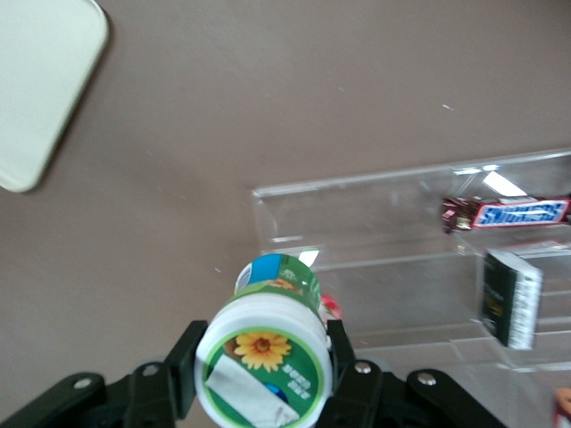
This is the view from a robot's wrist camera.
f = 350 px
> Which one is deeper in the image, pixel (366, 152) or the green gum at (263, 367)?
pixel (366, 152)
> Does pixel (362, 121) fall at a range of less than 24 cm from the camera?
no
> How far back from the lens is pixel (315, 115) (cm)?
41.0 cm
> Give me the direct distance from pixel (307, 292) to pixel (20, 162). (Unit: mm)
472 mm
